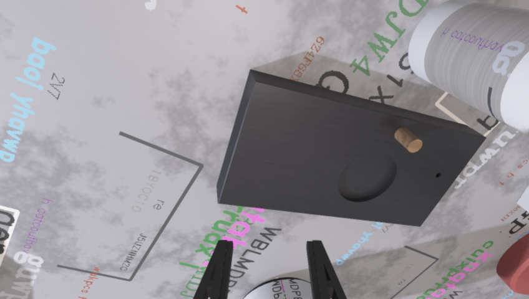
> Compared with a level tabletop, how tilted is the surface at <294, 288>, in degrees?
90
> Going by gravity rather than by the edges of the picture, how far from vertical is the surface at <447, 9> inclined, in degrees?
0
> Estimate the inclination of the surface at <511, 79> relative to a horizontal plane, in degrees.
89
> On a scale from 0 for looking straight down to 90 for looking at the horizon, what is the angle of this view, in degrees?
34
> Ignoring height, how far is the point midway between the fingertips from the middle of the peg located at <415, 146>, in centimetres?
9.0
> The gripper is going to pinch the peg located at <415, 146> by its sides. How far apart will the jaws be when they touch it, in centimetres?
0.8
